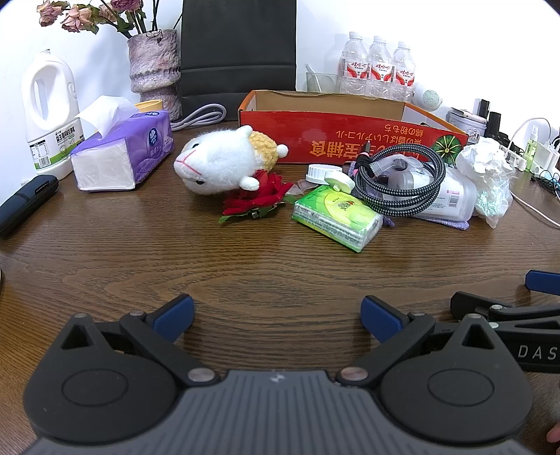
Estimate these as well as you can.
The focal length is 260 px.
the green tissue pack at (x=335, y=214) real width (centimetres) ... 7
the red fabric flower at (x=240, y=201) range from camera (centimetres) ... 22
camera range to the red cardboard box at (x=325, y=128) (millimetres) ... 292
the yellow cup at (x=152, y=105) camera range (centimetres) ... 37
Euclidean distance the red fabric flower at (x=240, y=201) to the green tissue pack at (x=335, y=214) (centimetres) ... 8
